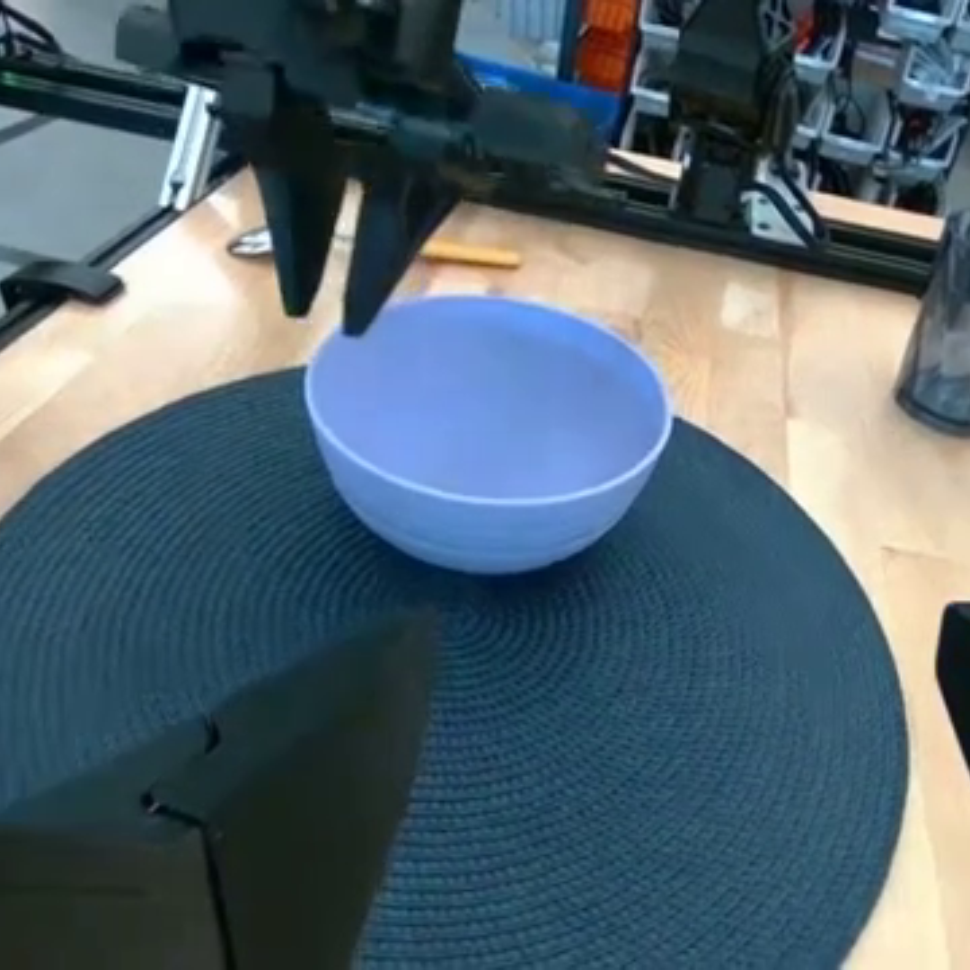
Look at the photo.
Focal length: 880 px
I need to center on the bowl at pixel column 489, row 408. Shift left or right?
left
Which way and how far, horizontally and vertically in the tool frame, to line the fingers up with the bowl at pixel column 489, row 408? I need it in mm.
63 to the left and 56 down
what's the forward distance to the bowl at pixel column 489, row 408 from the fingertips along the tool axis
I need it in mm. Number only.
315
